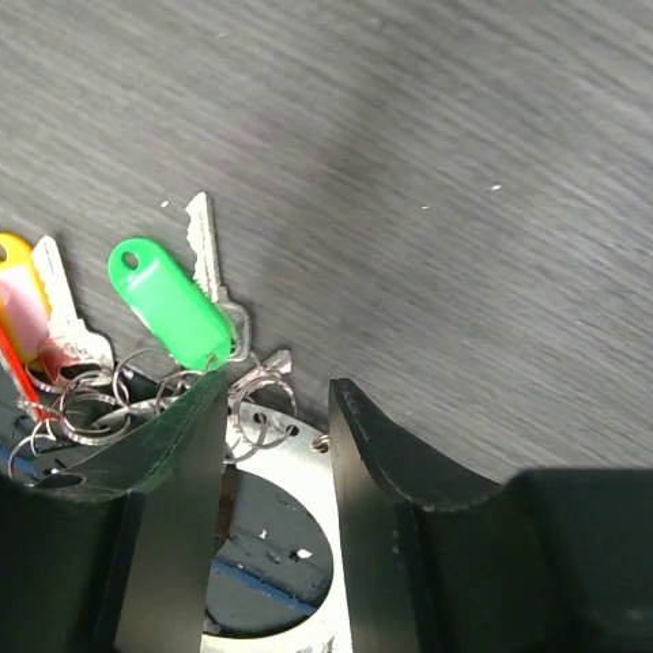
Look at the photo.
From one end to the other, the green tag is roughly 48 mm.
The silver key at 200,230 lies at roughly 157 mm from the camera.
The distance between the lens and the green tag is 163 mm.
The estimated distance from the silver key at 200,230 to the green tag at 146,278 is 23 mm.
